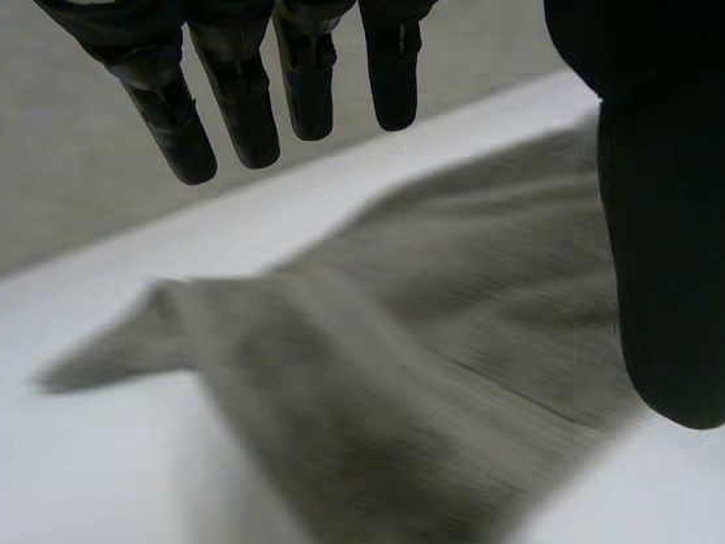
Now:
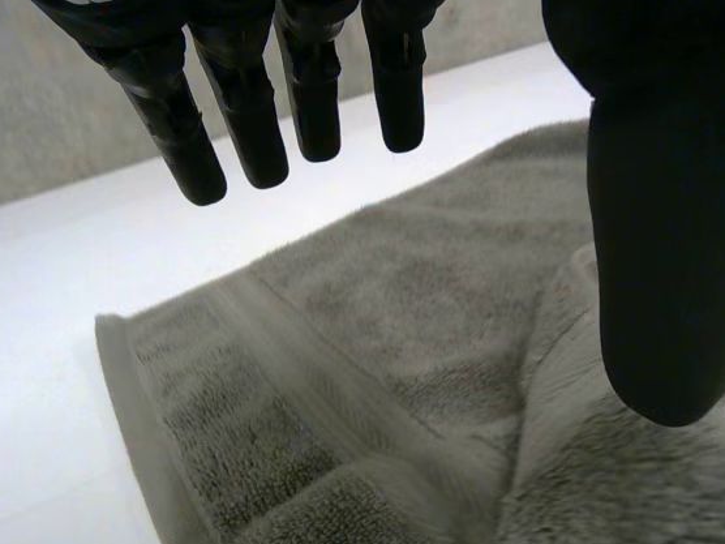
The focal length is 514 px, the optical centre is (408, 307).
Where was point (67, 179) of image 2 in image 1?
[18, 269]
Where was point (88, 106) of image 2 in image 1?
[36, 199]
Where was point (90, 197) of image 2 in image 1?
[38, 285]
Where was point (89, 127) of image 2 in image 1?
[38, 218]
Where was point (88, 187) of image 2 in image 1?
[37, 275]
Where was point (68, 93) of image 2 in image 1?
[16, 188]
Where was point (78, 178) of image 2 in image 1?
[30, 267]
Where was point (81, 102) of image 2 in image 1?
[29, 196]
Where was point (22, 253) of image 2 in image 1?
out of view
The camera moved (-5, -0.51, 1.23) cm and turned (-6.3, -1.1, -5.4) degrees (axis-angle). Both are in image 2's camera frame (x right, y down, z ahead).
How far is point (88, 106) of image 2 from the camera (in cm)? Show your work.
Same point in image 1: (36, 199)
Lens distortion: small
Corrected for the turn = (36, 199) rotated by (6.3, 1.1, 5.4) degrees = (53, 105)
Disparity in x = 53 - 88 = -35 px
Pixels from centre = 53 - 408 = -355 px
Depth = (focal length * move right - pixels from centre * move ahead) / disparity = (514 * (-5) - (-355) * 1.23) / (-35) = (-2570 - (-436.65)) / (-35) = -2133.35 / (-35) = 61.0 cm
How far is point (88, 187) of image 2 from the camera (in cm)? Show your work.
Same point in image 1: (37, 275)
Lens distortion: small
Corrected for the turn = (37, 275) rotated by (6.3, 1.1, 5.4) degrees = (53, 184)
Disparity in x = 53 - 88 = -35 px
Pixels from centre = 53 - 408 = -355 px
Depth = (focal length * move right - pixels from centre * move ahead) / disparity = (514 * (-5) - (-355) * 1.23) / (-35) = (-2570 - (-436.65)) / (-35) = -2133.35 / (-35) = 61.0 cm
